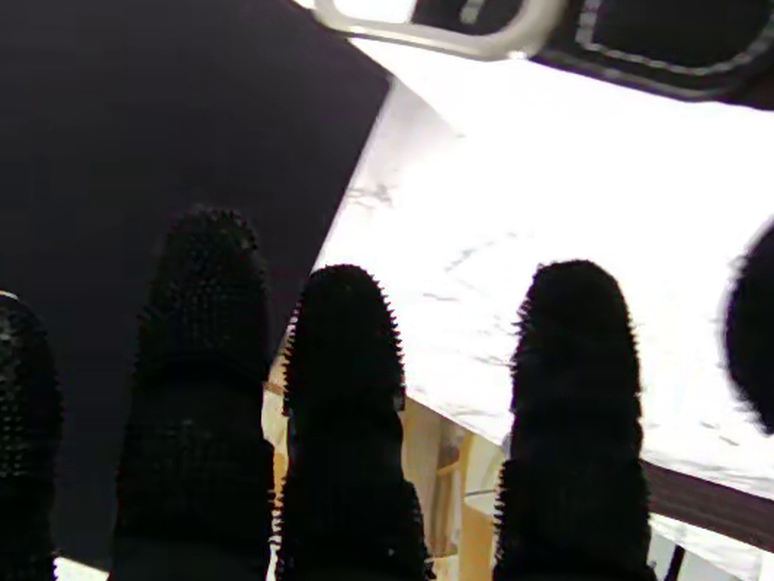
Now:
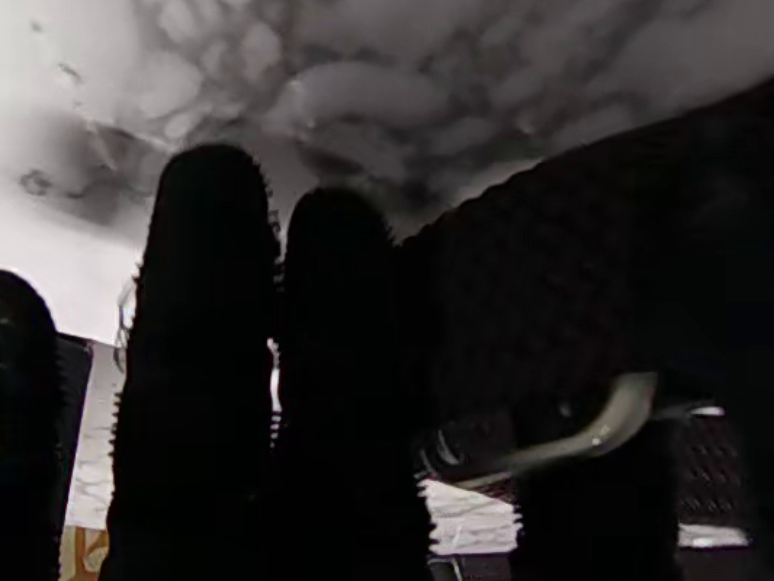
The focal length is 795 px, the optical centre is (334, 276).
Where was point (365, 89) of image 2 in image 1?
out of view
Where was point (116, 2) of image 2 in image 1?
out of view
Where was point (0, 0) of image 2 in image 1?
out of view
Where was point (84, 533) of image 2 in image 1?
hidden
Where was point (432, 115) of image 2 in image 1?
out of view
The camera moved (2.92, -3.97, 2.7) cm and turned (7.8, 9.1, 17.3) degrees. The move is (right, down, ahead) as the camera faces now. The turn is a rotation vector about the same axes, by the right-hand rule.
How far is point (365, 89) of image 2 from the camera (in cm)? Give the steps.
Match in image 1: out of view, so can't triangulate
Depth ~ 10.6 cm
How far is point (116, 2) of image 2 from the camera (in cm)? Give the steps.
Match in image 1: out of view, so can't triangulate
Depth ~ 9.3 cm
